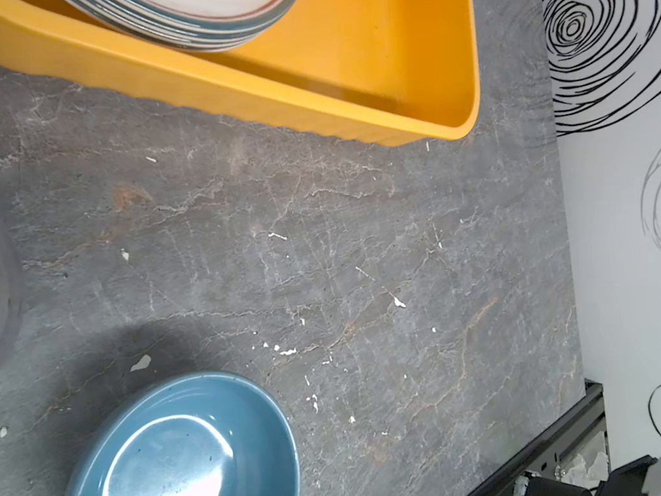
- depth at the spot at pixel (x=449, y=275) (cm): 43.2
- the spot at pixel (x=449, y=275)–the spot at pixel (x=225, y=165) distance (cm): 25.4
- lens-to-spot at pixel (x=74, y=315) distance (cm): 20.1
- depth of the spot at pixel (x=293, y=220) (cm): 30.4
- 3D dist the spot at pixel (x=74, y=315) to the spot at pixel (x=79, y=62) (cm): 10.7
